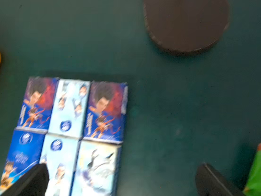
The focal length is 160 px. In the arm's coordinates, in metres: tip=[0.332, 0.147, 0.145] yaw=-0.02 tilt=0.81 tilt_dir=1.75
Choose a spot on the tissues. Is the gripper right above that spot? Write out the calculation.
Tissues: at (73, 132)
Spot straight below the gripper: (135, 158)
Error right in the picture: about -0.086 m
Error up in the picture: about 0.031 m
Picture right, in the arm's axes = (cos(yaw), sin(yaw)) = (cos(-0.02), sin(-0.02)) = (1.000, -0.020)
Picture up, in the arm's axes = (-sin(yaw), cos(yaw)) = (0.020, 1.000)
Move = error right * picture right + error up * picture up = -0.086 * (1.000, -0.020) + 0.031 * (0.020, 1.000) = (-0.085, 0.033) m
Goal = tip + move = (0.332, 0.147) + (-0.085, 0.033) = (0.247, 0.180) m
Distance to move = sqrt((-0.085)^2 + 0.033^2) = 0.091 m
Lined up (within 0.02 m)? 0.091 >= 0.02, so no
